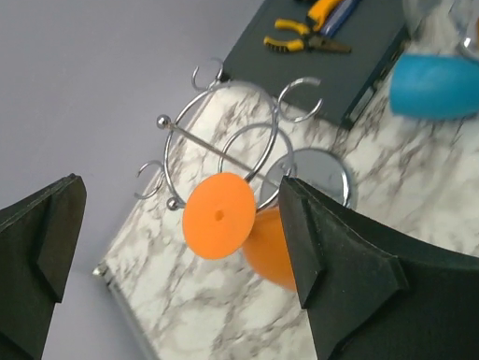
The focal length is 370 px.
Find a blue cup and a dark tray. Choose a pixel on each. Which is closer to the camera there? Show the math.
Blue cup: at (433, 88), depth ~ 42.1 cm
Dark tray: at (375, 33), depth ~ 53.3 cm
Compare the depths: 42.1 < 53.3
Answer: blue cup
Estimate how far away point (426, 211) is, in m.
0.442
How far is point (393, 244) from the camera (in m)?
0.080
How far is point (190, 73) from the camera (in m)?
0.746
